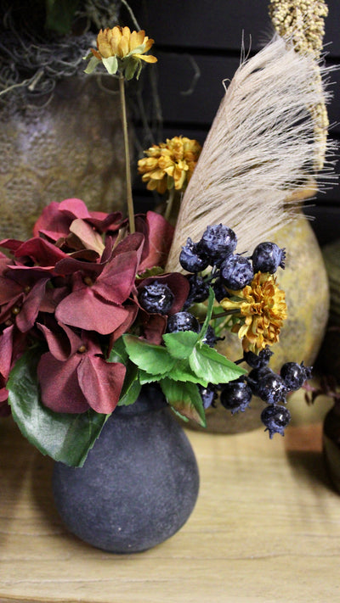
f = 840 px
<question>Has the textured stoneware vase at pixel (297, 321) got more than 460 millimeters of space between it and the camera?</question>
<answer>yep</answer>
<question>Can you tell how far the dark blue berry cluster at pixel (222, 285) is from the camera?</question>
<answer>536 millimeters</answer>
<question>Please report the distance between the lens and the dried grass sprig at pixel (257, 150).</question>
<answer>556 millimeters</answer>
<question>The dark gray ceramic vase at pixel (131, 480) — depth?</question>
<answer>598 millimeters</answer>
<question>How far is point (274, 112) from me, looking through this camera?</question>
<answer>558 millimeters</answer>
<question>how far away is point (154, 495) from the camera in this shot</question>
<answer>600 millimeters</answer>
